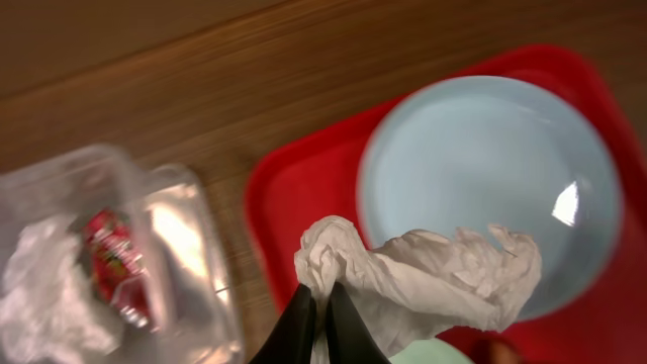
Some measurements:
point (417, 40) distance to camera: 286 millimetres.
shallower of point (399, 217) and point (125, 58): Point (399, 217).
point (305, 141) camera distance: 270 millimetres.
